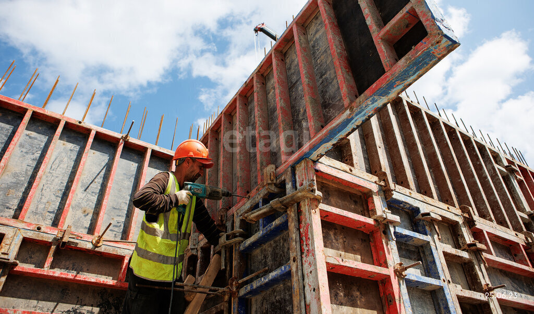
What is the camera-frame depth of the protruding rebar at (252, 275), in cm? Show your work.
Edges: (237, 282), (268, 267)
True size across the view ≈ 39.0 cm
Apparent size = √((268 - 237)² + (282 - 267)²) = 34 px
Focal length ≈ 320 px
Depth = focal length · true size / apparent size = 320 · 39.0 / 34 = 367.1 cm
